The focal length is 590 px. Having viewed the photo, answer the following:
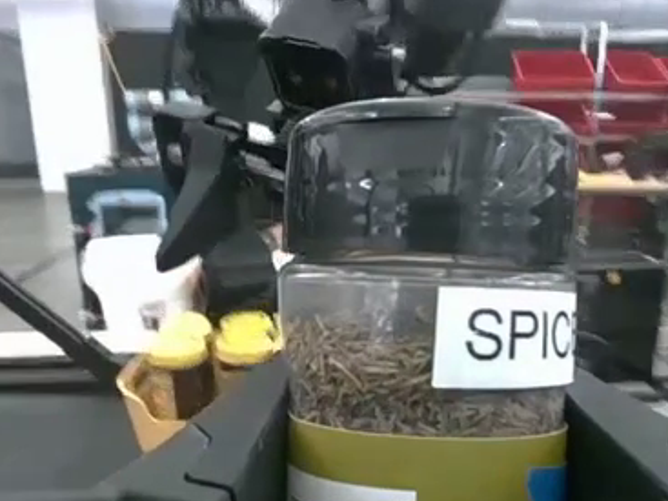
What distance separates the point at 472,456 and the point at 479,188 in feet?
0.115

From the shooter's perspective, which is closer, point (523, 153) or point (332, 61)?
point (523, 153)

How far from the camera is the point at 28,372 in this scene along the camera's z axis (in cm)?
69.5

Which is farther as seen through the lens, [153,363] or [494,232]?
[153,363]

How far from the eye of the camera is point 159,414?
0.523m

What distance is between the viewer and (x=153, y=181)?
2.765 m

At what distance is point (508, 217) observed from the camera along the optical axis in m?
0.079

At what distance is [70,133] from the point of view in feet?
14.947

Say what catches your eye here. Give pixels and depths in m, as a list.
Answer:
- dark olive spice jar [426, 343]: 0.075 m

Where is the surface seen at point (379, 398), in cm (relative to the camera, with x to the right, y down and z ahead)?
(0.6, 1.9, 7.6)

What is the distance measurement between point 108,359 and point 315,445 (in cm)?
64.5

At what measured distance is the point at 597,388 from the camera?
85mm

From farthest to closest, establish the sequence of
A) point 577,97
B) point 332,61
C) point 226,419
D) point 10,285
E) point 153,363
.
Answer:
point 577,97
point 10,285
point 153,363
point 332,61
point 226,419

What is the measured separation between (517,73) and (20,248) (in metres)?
3.601

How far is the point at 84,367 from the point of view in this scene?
26.26 inches

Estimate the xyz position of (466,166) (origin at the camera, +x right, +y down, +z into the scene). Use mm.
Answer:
(18, -11, 79)

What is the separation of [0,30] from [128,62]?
150.8 centimetres

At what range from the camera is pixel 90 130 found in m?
4.561
